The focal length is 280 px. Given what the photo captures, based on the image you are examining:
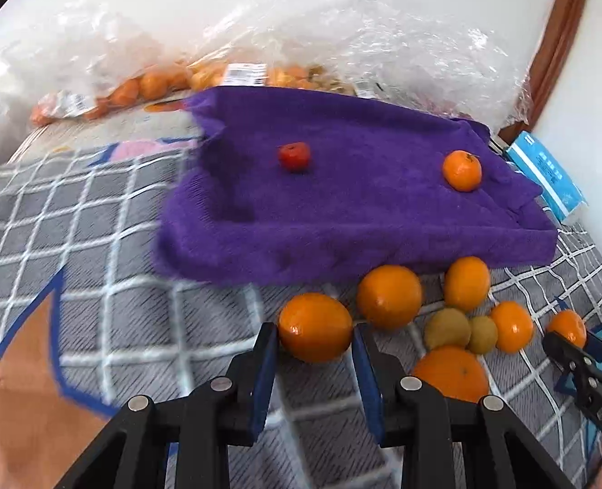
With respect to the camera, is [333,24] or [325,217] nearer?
[325,217]

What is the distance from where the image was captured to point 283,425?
0.099 m

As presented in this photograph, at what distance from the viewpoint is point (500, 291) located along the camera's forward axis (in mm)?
178

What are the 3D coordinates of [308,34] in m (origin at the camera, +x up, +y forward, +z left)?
(0.288, 0.304, -0.006)

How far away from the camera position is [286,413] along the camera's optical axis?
10.3cm

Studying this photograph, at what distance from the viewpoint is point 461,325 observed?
0.420 ft

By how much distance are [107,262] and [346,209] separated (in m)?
0.160

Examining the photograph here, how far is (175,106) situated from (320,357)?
0.312m

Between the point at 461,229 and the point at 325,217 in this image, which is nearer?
the point at 461,229

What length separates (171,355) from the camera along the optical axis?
0.367 ft

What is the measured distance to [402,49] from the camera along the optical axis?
11.37 inches

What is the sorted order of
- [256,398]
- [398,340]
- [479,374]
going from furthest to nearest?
1. [398,340]
2. [479,374]
3. [256,398]

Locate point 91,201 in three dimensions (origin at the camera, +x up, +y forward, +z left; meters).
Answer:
(0.034, 0.165, 0.156)

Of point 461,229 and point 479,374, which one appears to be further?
point 461,229

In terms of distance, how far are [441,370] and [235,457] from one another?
97 millimetres

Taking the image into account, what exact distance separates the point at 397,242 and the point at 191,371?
12.2 centimetres

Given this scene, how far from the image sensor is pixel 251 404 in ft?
0.224

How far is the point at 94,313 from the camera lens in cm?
11.4

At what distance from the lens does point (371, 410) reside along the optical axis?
2.86 inches

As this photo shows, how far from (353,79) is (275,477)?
0.393 meters

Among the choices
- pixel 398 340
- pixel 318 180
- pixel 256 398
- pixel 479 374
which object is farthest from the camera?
pixel 318 180

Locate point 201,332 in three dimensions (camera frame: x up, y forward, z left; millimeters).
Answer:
(-42, 124, 48)

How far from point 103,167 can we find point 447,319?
0.905ft
